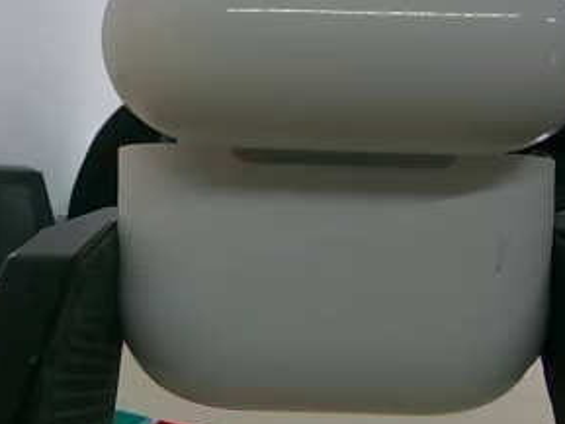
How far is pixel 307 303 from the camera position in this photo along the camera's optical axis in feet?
0.28

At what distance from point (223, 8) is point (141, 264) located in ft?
0.10

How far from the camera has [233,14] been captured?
0.240ft

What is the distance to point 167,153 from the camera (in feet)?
0.28

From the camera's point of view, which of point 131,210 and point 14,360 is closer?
point 14,360

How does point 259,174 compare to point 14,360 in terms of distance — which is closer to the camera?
point 14,360

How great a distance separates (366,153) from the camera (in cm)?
8.3

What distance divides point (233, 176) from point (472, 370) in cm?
3.4

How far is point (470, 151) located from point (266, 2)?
0.03 meters

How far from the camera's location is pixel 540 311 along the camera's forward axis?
87mm

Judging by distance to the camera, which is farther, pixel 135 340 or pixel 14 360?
pixel 135 340

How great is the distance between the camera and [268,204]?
3.35 inches

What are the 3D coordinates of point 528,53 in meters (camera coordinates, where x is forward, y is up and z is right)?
(0.074, 0.015, 0.024)

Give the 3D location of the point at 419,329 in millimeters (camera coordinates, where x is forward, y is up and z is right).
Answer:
(85, -13, 15)

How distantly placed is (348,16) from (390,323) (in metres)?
0.03

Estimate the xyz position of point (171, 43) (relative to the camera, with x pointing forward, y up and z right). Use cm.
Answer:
(7.4, 1.6, -1.1)

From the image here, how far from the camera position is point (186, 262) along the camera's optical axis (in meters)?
0.09

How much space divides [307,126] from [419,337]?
2.7 centimetres

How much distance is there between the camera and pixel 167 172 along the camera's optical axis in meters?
0.09

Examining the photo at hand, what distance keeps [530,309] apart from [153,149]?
4.6cm

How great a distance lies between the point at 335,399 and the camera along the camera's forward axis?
0.09m
